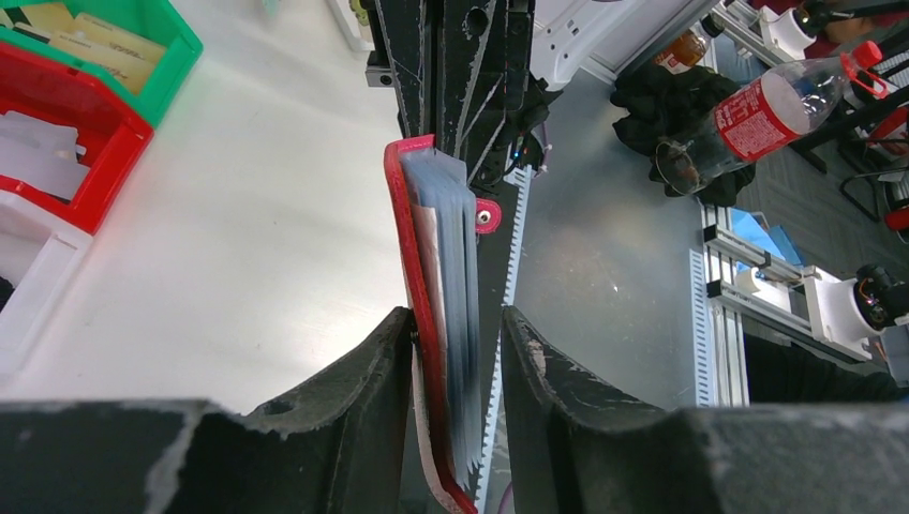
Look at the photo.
Input: Is the card holder at <412, 247> left or right of the robot hand?
Output: left
Input: Please tell me the depth of the card holder at <412, 247> as seen from the camera. Answer in inches.
Output: 4.7
